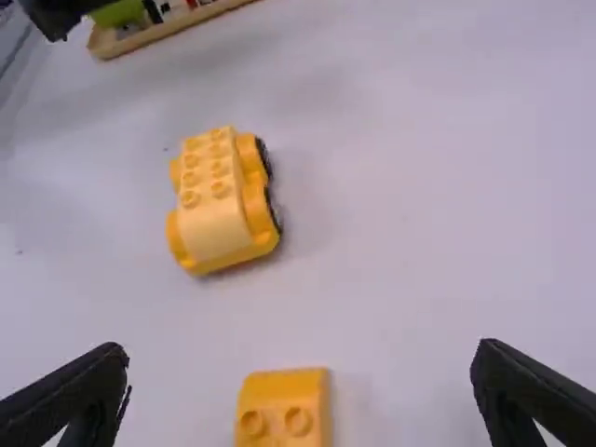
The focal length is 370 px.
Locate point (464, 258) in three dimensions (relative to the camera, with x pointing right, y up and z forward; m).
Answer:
(0.080, -0.015, 0.177)

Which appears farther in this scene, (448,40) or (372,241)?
(448,40)

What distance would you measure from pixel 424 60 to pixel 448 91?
49 millimetres

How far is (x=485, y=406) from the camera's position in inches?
3.49

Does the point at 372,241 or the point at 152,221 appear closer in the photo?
the point at 372,241

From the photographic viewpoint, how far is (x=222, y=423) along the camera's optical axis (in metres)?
0.16

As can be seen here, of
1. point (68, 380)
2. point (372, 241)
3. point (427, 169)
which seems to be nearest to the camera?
point (68, 380)

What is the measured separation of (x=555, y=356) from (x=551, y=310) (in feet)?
0.07

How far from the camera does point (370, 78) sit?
29.1cm

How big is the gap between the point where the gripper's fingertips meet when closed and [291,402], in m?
0.05

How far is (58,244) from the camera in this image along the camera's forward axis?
25.9 cm

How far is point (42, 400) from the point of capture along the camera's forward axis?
6.6cm

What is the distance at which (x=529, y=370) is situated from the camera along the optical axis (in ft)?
0.24

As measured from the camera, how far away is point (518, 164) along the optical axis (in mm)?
204

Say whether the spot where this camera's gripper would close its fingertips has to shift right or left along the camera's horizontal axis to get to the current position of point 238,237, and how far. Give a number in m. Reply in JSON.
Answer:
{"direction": "left", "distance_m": 0.031}

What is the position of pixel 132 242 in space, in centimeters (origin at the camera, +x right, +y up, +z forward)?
(-11.0, -1.0, 24.1)

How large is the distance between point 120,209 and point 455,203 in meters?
0.23

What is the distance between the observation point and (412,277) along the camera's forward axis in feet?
0.58

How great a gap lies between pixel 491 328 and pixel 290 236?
0.364ft

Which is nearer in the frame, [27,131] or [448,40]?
[448,40]

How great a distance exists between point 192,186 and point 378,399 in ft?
0.45

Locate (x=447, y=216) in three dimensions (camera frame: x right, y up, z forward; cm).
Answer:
(7.9, 0.6, 19.4)

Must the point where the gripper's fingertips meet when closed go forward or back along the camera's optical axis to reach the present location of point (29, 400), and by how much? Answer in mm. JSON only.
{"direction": "back", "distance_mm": 31}

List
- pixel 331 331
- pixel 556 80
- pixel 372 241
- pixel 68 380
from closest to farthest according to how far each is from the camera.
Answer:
1. pixel 68 380
2. pixel 331 331
3. pixel 372 241
4. pixel 556 80

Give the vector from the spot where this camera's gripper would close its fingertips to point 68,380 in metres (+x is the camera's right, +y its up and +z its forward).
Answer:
(-0.047, 0.004, -0.022)

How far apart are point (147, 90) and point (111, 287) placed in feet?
0.80

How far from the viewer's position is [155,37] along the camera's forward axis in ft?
1.49
